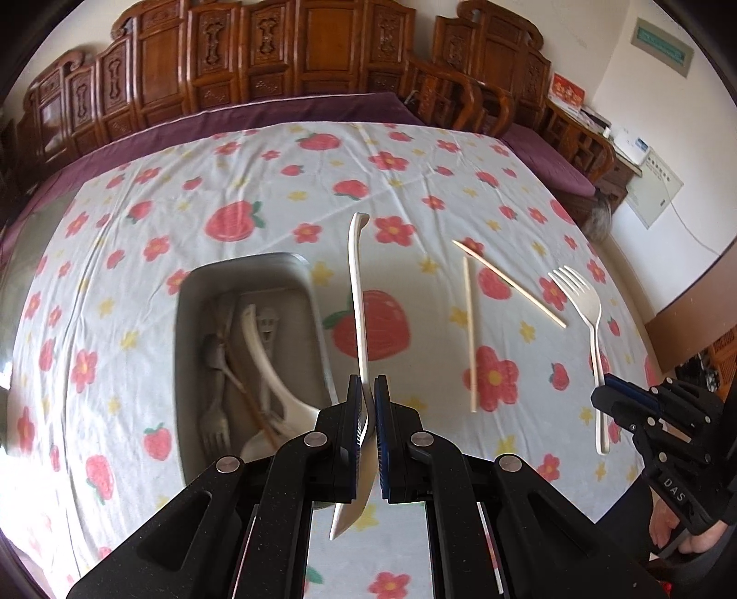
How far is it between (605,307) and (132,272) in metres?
0.705

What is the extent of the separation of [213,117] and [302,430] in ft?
3.502

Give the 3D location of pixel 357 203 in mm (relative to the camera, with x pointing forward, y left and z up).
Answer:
(366, 14, 150)

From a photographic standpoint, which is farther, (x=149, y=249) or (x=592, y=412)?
(x=149, y=249)

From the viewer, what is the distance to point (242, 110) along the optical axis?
0.749 m

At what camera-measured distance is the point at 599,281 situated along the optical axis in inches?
14.93

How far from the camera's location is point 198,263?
0.940 ft

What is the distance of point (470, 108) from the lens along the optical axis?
57.6cm

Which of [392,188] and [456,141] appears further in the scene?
[456,141]

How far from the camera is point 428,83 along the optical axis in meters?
0.727

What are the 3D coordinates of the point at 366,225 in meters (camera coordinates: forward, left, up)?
(0.345, 0.002, 0.111)

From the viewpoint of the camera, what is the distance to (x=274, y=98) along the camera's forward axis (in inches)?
32.62

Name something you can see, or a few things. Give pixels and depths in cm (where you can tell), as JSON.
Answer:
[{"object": "tablecloth", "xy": [137, 230], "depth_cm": 30.1}, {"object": "cream spoon", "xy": [357, 295]}]

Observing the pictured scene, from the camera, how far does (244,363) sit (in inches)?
9.38

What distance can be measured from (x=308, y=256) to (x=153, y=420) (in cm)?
24.1

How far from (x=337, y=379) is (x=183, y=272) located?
8.62 inches

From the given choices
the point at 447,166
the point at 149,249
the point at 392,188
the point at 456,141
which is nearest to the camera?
the point at 149,249

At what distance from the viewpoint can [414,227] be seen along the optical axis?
1.170ft
